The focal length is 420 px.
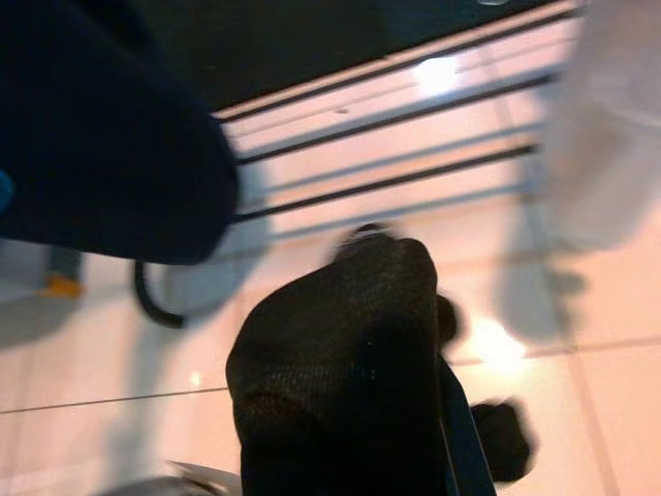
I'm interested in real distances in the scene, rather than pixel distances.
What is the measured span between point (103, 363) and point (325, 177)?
0.591 metres

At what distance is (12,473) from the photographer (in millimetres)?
834

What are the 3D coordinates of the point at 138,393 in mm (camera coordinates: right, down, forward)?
(-370, 290, 798)

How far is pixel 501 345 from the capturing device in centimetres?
58.5

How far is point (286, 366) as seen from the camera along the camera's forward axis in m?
0.075

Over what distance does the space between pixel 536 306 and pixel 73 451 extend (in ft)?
2.898

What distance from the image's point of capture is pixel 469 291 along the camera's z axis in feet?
2.037

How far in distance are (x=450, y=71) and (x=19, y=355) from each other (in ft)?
3.590

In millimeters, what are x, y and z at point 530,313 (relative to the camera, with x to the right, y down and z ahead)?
(281, 99, 584)

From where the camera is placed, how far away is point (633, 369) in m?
0.518

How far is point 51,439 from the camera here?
831 millimetres

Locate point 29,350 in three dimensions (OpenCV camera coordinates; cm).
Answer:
(-67.3, 24.1, 92.3)

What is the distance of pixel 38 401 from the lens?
2.851 feet

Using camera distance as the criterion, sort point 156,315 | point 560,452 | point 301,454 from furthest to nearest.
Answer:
point 156,315
point 560,452
point 301,454

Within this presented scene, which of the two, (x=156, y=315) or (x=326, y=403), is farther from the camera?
(x=156, y=315)

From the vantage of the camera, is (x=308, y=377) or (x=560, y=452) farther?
(x=560, y=452)

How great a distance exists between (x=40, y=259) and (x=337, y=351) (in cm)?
97.8

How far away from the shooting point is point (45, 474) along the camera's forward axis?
811mm

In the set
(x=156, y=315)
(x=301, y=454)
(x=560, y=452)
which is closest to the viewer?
(x=301, y=454)

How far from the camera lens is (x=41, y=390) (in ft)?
2.878

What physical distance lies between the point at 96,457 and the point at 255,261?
485 mm

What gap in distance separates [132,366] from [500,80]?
0.871 m

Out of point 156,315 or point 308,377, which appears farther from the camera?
point 156,315
